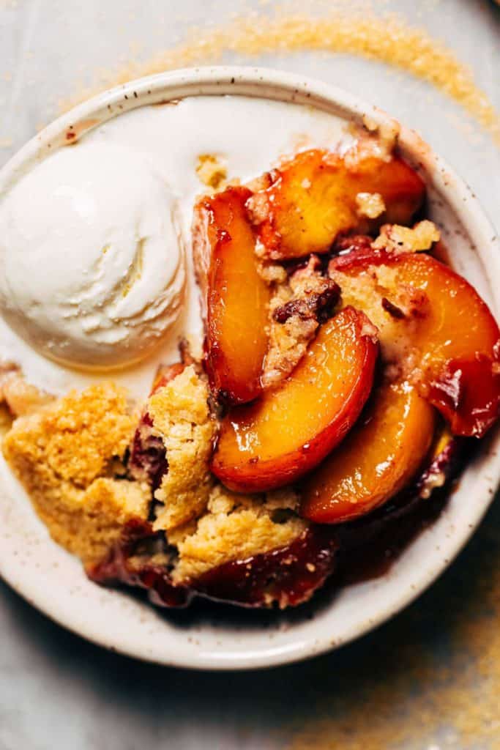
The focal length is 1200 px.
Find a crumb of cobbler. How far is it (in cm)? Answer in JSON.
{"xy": [184, 446], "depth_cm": 33.4}
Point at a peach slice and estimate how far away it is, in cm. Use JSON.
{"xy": [230, 296], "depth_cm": 33.0}
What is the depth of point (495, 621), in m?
0.399
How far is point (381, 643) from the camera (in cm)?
40.2
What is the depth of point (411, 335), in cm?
33.0
